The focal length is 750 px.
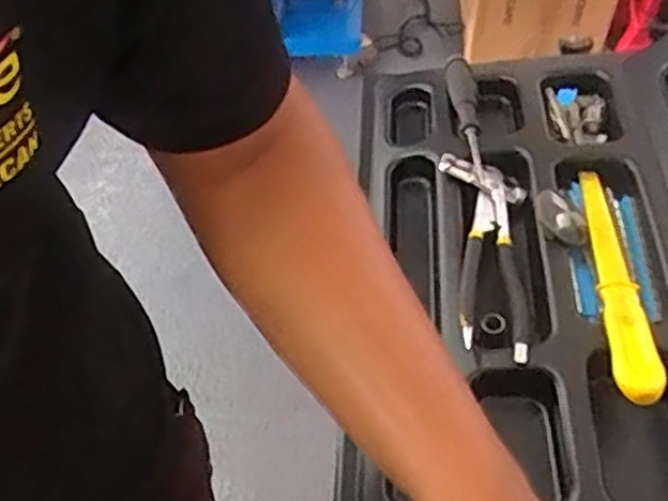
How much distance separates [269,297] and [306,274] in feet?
0.08

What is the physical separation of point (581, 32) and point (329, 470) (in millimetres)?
1269

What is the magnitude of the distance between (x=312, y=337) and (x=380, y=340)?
3.4cm

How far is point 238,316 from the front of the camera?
150.1cm

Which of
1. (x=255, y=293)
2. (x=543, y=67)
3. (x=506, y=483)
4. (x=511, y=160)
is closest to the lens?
(x=506, y=483)

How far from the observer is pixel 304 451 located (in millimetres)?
1424

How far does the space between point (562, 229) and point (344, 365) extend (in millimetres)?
372

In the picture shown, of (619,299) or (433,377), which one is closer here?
(433,377)

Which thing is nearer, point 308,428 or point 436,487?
point 436,487

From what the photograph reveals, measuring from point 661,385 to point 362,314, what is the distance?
29.5 centimetres

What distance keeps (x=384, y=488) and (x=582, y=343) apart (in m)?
0.20

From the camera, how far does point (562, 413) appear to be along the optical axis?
0.59m

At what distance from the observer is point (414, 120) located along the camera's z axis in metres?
0.85

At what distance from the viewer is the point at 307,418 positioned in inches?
57.05

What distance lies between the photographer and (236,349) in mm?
1493

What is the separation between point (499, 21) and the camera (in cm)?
202.1

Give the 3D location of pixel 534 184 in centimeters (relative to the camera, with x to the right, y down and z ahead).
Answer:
(19.1, -6.3, 72.6)

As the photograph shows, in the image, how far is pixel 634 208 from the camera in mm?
712

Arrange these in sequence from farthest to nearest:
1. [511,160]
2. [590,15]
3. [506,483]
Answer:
[590,15], [511,160], [506,483]

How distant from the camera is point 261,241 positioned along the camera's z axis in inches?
14.93

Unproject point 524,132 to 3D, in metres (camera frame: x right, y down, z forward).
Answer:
(0.198, -0.124, 0.796)

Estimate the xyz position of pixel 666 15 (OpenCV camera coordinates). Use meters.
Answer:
(0.779, -0.552, 1.804)
